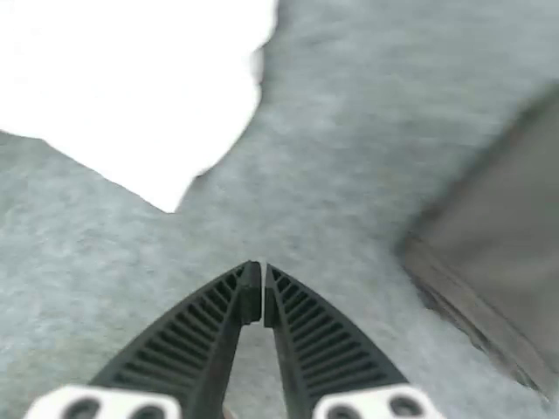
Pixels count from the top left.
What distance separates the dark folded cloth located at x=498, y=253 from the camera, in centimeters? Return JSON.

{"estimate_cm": 26.3}

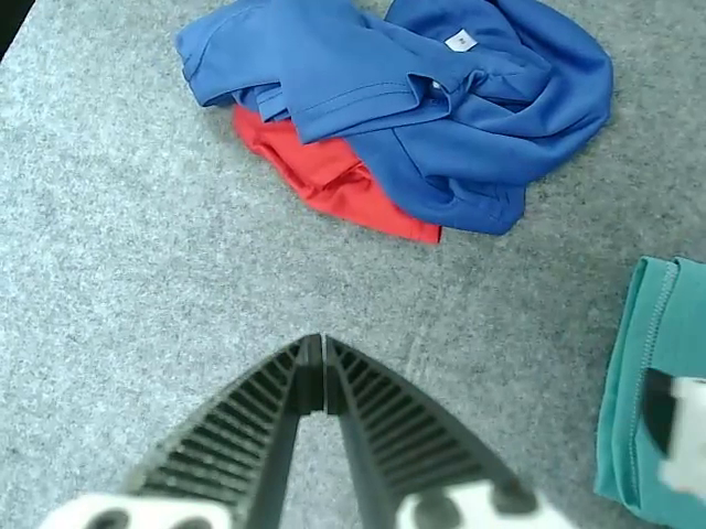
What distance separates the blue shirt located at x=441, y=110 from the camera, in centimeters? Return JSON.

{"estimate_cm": 26.4}

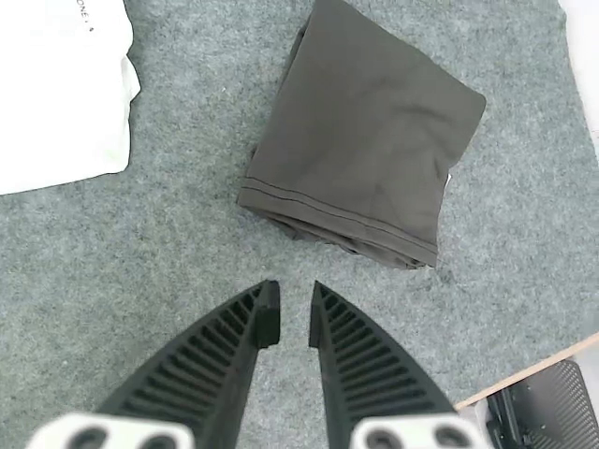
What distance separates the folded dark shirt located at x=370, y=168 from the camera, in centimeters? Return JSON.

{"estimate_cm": 30.7}

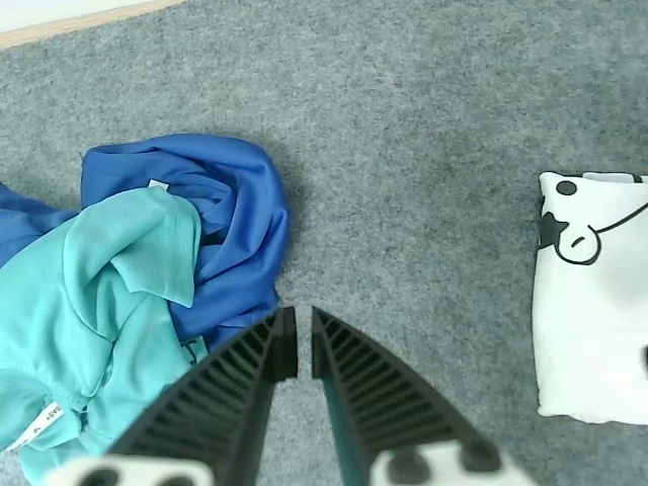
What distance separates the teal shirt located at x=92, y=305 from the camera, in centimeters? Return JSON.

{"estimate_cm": 24.0}

